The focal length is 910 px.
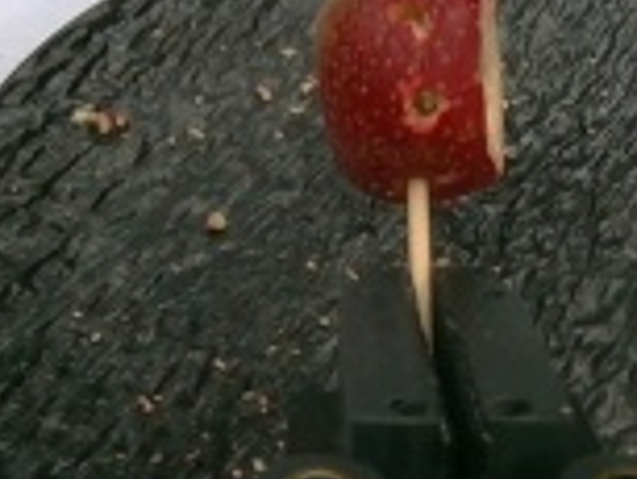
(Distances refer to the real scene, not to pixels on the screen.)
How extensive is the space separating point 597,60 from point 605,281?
6.7 centimetres

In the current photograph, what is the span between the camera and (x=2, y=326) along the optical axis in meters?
0.18

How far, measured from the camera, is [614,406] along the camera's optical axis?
18.3 cm

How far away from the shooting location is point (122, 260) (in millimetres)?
194

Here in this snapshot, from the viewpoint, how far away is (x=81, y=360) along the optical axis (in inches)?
6.95

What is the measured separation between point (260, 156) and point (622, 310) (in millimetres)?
91

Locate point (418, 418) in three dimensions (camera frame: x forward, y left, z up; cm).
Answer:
(7.8, -0.9, -1.6)

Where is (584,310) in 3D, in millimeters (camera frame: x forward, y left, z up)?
(198, -59, -16)

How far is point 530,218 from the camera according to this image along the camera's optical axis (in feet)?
0.70

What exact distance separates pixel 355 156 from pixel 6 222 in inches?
4.31

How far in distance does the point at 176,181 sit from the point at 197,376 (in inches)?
2.03

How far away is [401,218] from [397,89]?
0.11m

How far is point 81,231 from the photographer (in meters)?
0.20

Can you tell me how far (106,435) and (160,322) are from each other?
2.9 cm

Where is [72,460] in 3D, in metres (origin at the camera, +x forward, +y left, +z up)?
(0.161, 0.044, -0.040)

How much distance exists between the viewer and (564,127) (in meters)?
0.23

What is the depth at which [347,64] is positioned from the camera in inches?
4.09

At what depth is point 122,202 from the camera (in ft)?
0.67
